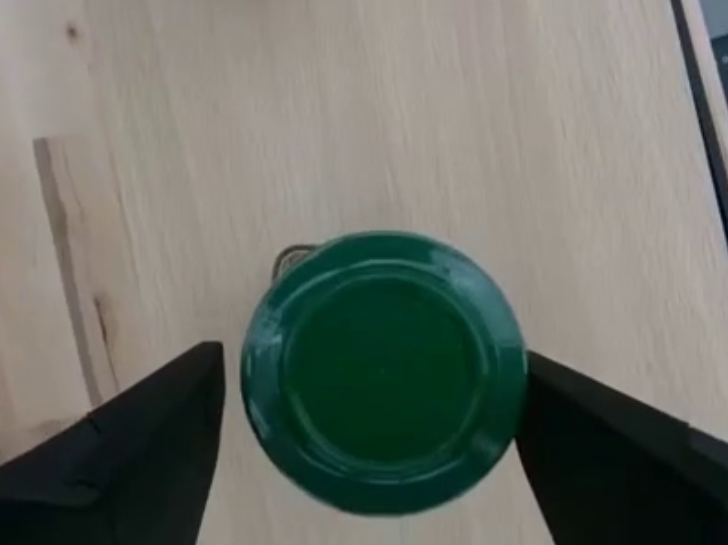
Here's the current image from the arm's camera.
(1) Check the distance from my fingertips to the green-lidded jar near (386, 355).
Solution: 1.9 cm
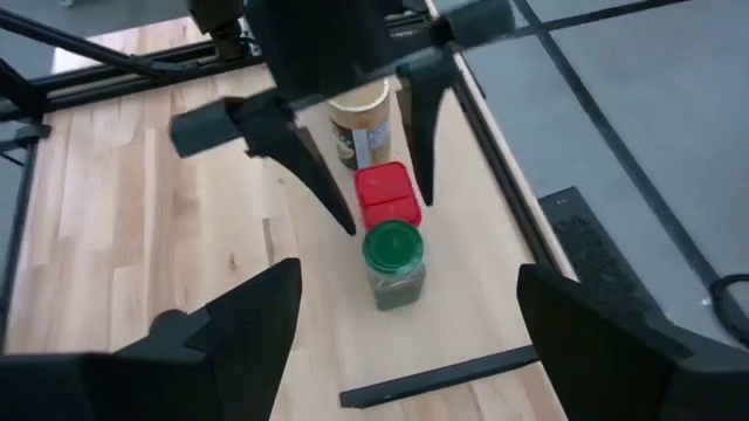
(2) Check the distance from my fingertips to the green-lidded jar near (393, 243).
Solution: 16.4 cm
